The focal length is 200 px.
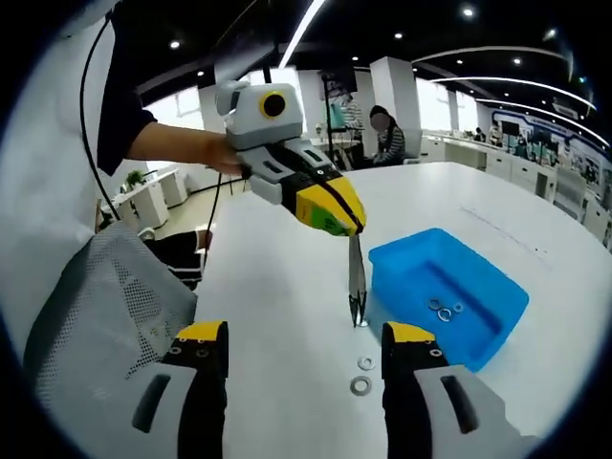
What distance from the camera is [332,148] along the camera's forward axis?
1837 mm

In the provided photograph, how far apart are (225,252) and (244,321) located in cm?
17.4

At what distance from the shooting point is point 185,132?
0.213m

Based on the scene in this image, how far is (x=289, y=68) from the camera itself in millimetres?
3303

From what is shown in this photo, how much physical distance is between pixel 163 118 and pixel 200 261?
4458 millimetres

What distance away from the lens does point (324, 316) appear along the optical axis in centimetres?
20.8

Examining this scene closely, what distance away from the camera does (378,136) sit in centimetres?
205.3

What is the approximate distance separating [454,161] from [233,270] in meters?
3.354

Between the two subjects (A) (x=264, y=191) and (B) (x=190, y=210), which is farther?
(B) (x=190, y=210)

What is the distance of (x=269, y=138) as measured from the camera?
183mm

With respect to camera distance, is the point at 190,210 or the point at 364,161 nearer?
the point at 364,161

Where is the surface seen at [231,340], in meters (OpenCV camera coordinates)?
(-0.082, 0.116, 0.186)

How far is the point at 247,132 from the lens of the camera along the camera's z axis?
0.166m

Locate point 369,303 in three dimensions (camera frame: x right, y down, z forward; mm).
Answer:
(71, 80, 215)

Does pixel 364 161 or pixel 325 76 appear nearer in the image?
pixel 325 76

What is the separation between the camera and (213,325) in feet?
0.288

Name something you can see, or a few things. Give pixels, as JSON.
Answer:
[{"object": "tweezers", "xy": [356, 278]}]

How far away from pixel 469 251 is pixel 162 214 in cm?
361.7
